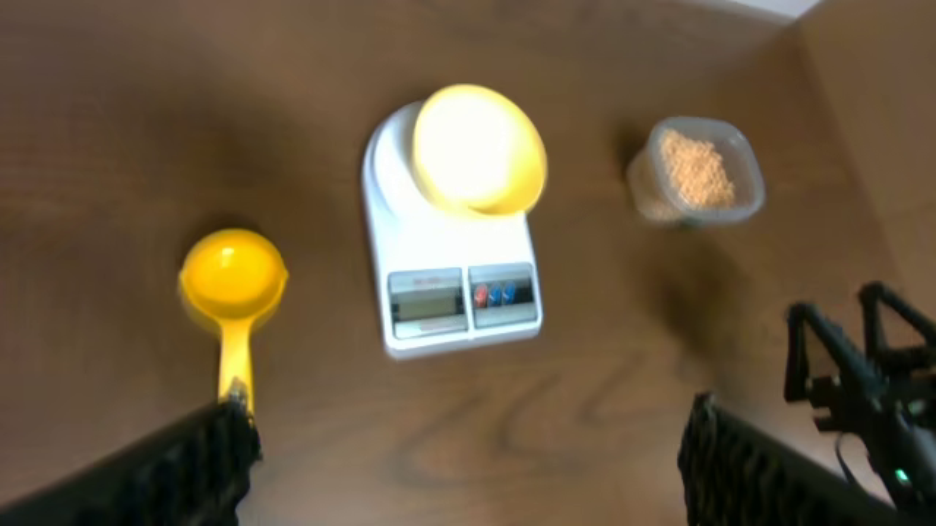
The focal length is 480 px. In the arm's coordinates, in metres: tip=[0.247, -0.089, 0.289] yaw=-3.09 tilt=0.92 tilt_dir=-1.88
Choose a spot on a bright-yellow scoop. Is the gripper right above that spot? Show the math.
Bright-yellow scoop: pixel (231, 276)
Going straight down, the gripper lands at: (297, 444)
Gap right in the image ~ -0.064 m
Gap up in the image ~ 0.114 m
Image right, in the arm's axes = (cos(yaw), sin(yaw)) = (cos(-3.09), sin(-3.09)) = (-0.999, -0.052)
Image up, in the arm's axes = (-sin(yaw), cos(yaw)) = (0.052, -0.999)
Move = gap right * image right + gap up * image up = -0.064 * (-0.999, -0.052) + 0.114 * (0.052, -0.999) = (0.070, -0.111) m
New position = tip + move = (0.247, -0.089) + (0.070, -0.111) = (0.317, -0.200) m
Length of the move = sqrt(0.070**2 + (-0.111)**2) = 0.131 m
Lined up (within 0.02 m)? 0.131 >= 0.02, so no
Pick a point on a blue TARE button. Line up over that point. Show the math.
Blue TARE button: pixel (512, 285)
Going straight down, the gripper lands at: (297, 444)
Gap right in the image ~ 0.165 m
Gap up in the image ~ 0.141 m
Image right, in the arm's axes = (cos(yaw), sin(yaw)) = (cos(-3.09), sin(-3.09)) = (-0.999, -0.052)
Image up, in the arm's axes = (-sin(yaw), cos(yaw)) = (0.052, -0.999)
Move = gap right * image right + gap up * image up = 0.165 * (-0.999, -0.052) + 0.141 * (0.052, -0.999) = (-0.158, -0.149) m
New position = tip + move = (0.247, -0.089) + (-0.158, -0.149) = (0.089, -0.238) m
Length of the move = sqrt((-0.158)**2 + (-0.149)**2) = 0.217 m
Lined up before moving (within 0.02 m)? 0.217 >= 0.02, so no
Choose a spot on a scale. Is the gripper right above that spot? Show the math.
Scale: pixel (454, 262)
Going straight down, the gripper lands at: (297, 444)
Gap right in the image ~ 0.106 m
Gap up in the image ~ 0.151 m
Image right, in the arm's axes = (cos(yaw), sin(yaw)) = (cos(-3.09), sin(-3.09)) = (-0.999, -0.052)
Image up, in the arm's axes = (-sin(yaw), cos(yaw)) = (0.052, -0.999)
Move = gap right * image right + gap up * image up = 0.106 * (-0.999, -0.052) + 0.151 * (0.052, -0.999) = (-0.098, -0.156) m
New position = tip + move = (0.247, -0.089) + (-0.098, -0.156) = (0.149, -0.245) m
Length of the move = sqrt((-0.098)**2 + (-0.156)**2) = 0.184 m
Lined up (within 0.02 m)? 0.184 >= 0.02, so no
